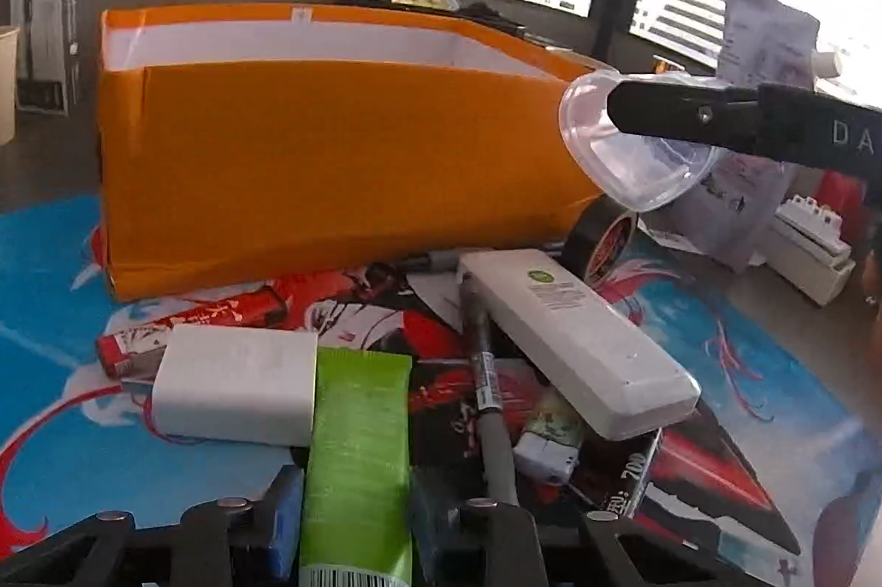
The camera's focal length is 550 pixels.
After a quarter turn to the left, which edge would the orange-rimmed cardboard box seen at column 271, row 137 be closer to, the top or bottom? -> bottom
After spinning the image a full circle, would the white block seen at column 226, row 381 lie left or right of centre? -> left
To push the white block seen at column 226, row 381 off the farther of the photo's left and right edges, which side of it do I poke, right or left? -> left
